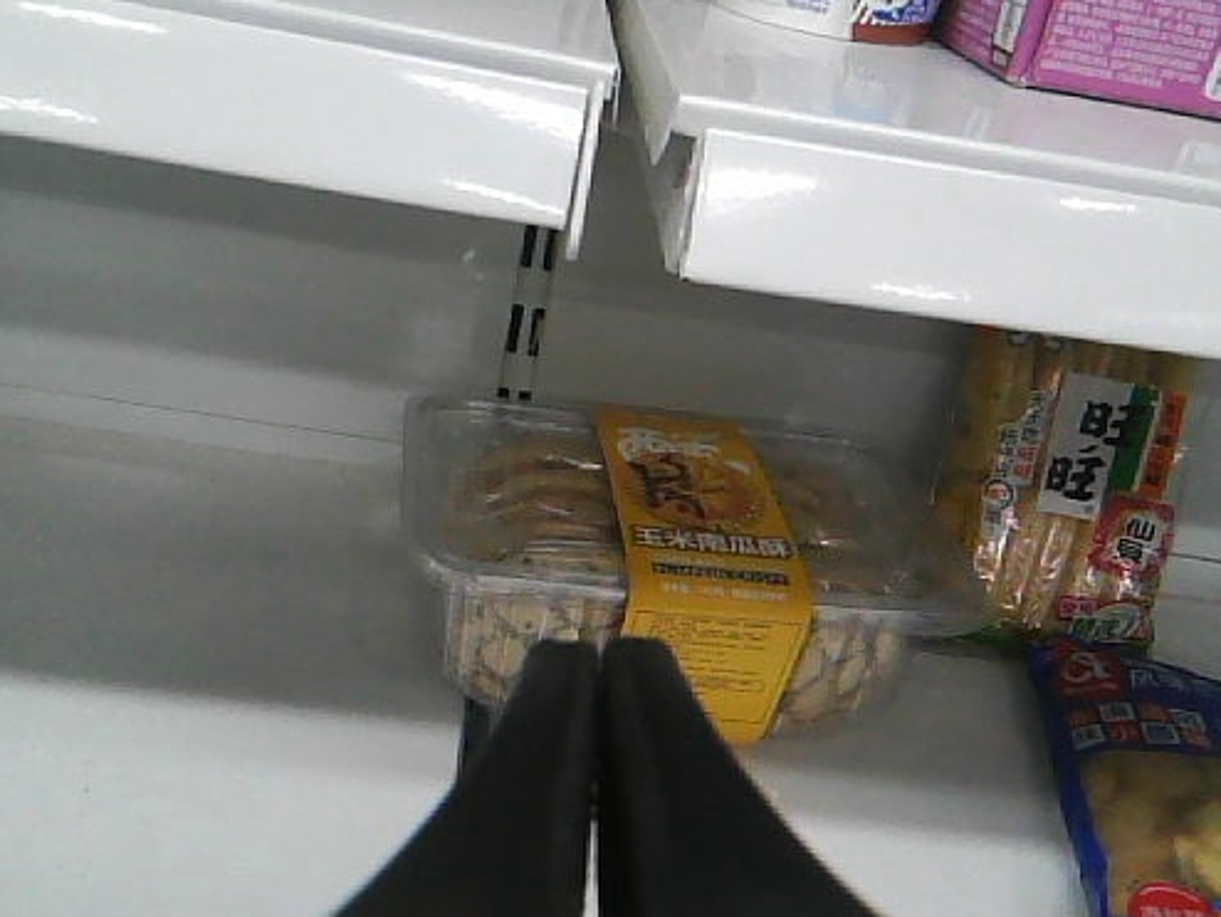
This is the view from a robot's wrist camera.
The estimated length of the yellow label seen at (x=718, y=579) is 15.2 centimetres.
The pink box seen at (x=1059, y=16) lies at roughly 30.8 centimetres from the camera.
By my estimate, the yellow label seen at (x=718, y=579) is 46.7 centimetres from the camera.
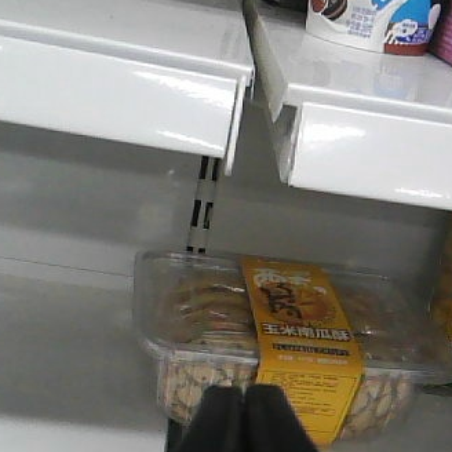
The yellow label seen at (x=309, y=349) lies at roughly 46.9 centimetres from the camera.
